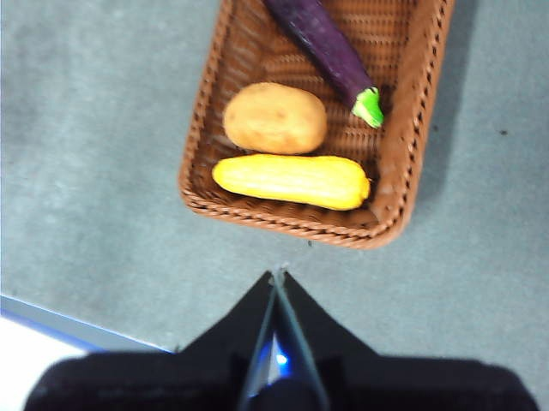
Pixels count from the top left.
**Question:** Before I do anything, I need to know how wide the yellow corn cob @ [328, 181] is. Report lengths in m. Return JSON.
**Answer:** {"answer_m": 0.036}

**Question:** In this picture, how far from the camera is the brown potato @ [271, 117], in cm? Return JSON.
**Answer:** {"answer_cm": 30.5}

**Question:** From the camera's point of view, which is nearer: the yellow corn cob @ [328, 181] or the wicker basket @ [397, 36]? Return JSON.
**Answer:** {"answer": "yellow corn cob"}

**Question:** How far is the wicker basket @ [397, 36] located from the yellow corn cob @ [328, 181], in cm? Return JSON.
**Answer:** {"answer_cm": 15.8}

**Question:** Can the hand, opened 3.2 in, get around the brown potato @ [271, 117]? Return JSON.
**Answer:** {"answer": true}

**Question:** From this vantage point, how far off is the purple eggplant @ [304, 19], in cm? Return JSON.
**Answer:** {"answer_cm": 33.3}

